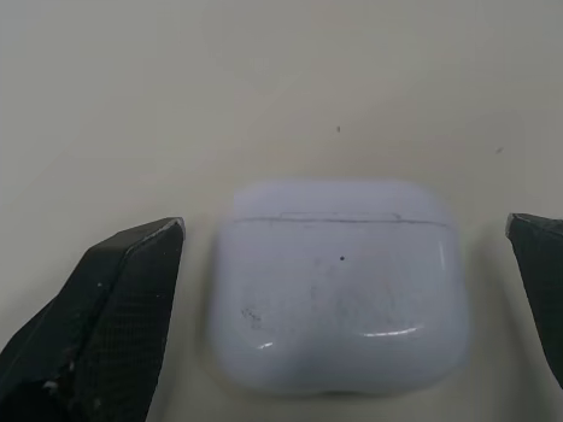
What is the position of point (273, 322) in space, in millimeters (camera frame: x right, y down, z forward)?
(-1, 19, 83)

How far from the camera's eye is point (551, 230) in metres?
0.081

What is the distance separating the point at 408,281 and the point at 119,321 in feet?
0.158

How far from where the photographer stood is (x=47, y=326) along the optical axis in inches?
2.49

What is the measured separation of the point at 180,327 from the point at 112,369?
0.027 metres

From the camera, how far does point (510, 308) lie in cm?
9.4

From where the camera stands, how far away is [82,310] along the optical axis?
6.6 cm

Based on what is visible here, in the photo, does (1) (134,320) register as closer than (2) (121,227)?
Yes

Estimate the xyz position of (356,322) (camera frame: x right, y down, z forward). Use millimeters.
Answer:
(13, 19, 82)

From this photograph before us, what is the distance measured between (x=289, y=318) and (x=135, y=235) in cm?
3.0

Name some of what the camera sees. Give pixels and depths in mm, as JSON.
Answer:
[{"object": "white earbud case", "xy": [336, 285], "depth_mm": 84}]

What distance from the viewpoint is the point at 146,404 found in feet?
0.256

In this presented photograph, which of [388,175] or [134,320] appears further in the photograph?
[388,175]

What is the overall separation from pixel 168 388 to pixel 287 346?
0.083 feet

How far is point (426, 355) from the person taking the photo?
0.269ft

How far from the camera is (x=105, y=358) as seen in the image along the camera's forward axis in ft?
0.218

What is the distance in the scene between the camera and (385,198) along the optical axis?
0.310ft
